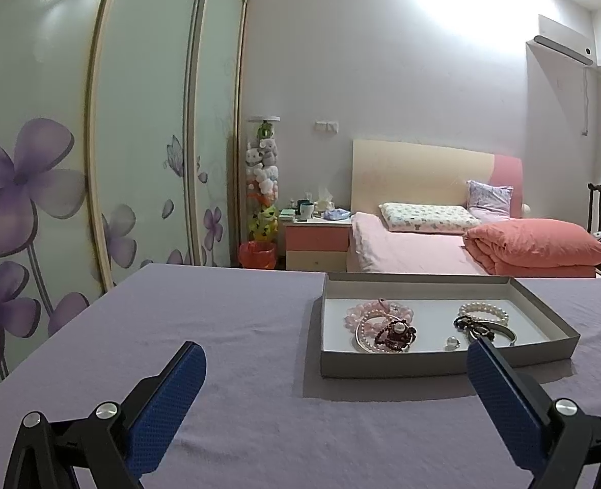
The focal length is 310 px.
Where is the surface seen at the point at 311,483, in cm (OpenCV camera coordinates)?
(0.3, 17.2, 18.0)

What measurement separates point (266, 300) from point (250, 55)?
231.8cm

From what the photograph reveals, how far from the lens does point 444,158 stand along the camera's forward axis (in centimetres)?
217.3

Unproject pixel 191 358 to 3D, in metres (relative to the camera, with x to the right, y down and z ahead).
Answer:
(-0.038, 0.038, 0.099)

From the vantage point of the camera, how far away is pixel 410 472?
0.18m

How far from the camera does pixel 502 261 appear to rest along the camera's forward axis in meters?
1.21

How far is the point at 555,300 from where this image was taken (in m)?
0.42

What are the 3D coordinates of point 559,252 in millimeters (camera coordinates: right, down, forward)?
(1189, 27, 1092)

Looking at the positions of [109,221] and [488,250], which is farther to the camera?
[488,250]

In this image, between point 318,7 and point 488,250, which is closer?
point 488,250

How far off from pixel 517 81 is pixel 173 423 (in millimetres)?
3029

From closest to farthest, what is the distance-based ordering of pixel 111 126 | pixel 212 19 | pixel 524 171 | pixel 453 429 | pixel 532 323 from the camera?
pixel 453 429 < pixel 532 323 < pixel 111 126 < pixel 212 19 < pixel 524 171

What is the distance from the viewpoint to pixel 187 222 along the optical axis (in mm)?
1610

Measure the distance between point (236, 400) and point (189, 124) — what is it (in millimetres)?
1519

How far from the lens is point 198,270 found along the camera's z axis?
1.885ft

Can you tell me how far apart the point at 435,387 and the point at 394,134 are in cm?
226.0

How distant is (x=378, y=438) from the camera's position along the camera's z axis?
0.22 m

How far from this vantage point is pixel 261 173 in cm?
217.9

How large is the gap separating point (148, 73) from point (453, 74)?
2.18m

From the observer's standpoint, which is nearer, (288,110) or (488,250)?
(488,250)

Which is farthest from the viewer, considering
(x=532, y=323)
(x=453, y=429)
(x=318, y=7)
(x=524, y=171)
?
(x=524, y=171)

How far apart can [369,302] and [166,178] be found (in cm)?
121.1

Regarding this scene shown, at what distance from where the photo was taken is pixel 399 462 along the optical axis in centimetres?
19.1
